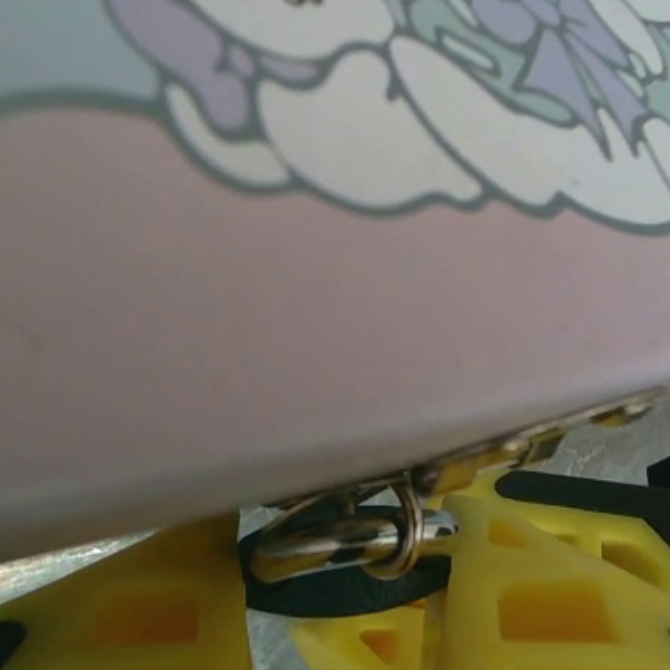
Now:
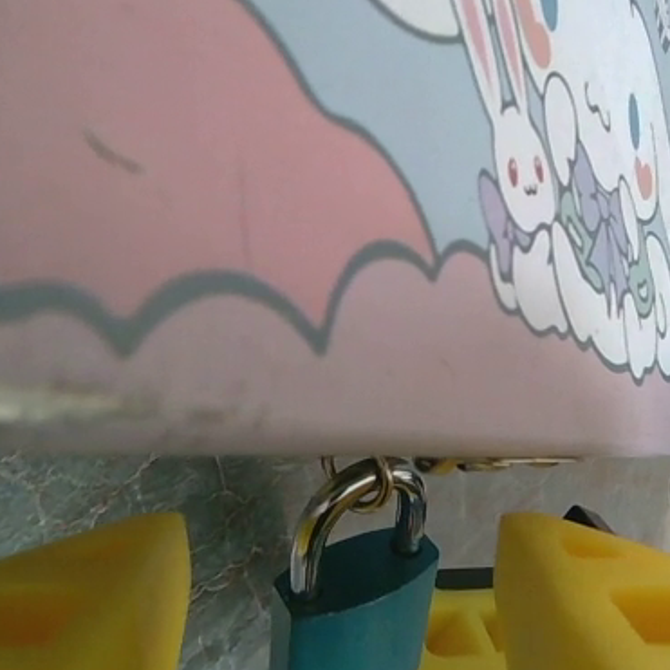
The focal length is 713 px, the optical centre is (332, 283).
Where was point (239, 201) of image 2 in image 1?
out of view
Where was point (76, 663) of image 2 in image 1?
on the gripper
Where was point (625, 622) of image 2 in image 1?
on the gripper
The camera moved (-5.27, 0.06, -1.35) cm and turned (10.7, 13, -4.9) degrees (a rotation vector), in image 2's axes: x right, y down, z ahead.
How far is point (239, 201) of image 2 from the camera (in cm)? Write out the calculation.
Match in image 1: out of view, so can't triangulate
Depth by eye ≈ 5.7 cm
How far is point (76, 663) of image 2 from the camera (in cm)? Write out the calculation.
Match in image 1: it moves with the camera, so can't triangulate
Depth by eye ≈ 5.8 cm
